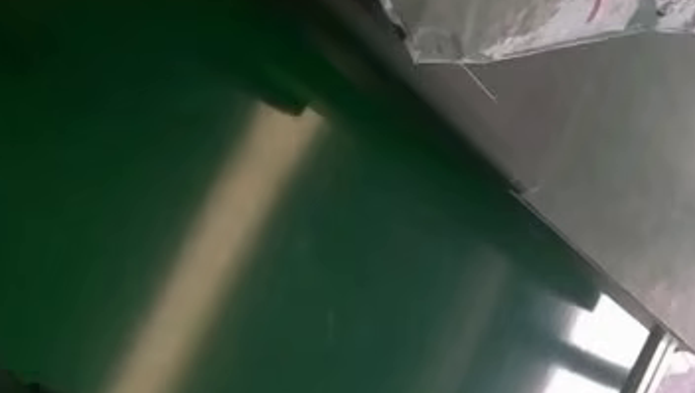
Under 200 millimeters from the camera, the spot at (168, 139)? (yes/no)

no

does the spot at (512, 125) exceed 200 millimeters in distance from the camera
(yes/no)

yes

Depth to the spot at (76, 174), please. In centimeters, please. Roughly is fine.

Its depth is about 35 centimeters.

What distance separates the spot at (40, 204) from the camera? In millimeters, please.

Roughly 344 millimeters from the viewpoint.

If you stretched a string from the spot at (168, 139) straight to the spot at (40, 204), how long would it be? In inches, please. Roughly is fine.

I get 2 inches.

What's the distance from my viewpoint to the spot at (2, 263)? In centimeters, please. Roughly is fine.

It's about 34 centimeters away.

